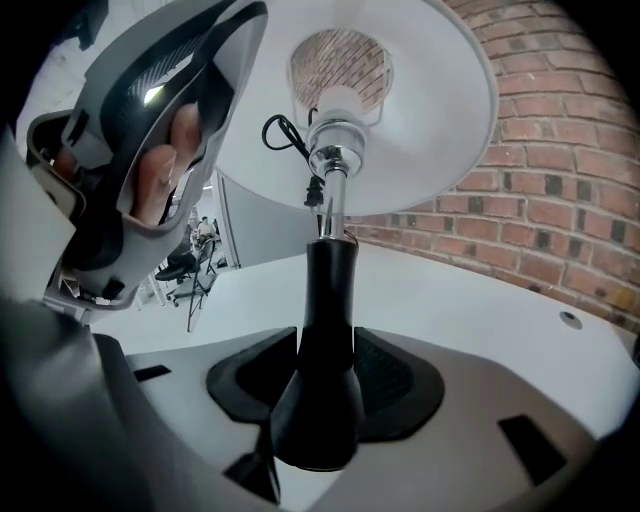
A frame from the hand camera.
Query: How much is the distance from the surface at x=252, y=212 to the surface at x=456, y=192?
Result: 81.4 cm
Query: So how far away from us is the surface at x=297, y=268 in this picture?
Result: 45.8 cm
Query: Range to the surface at x=252, y=212?
Result: 71.2 cm
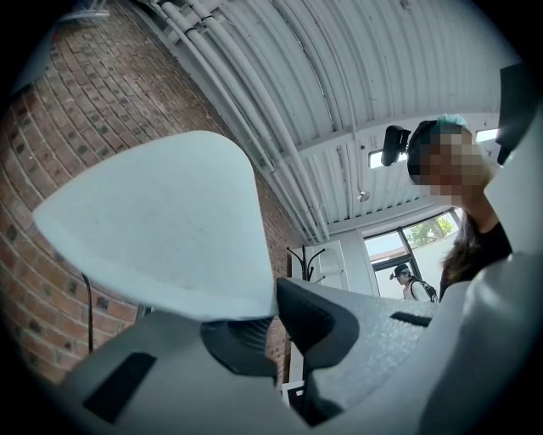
Query: How much is the distance from the surface at x=364, y=131 to the surface at x=376, y=170?
Result: 84.0 cm
Query: So how far away from us is the surface at x=294, y=127 in this picture?
Result: 129.8 cm
Query: Range to the surface at x=364, y=131?
Result: 103.8 cm
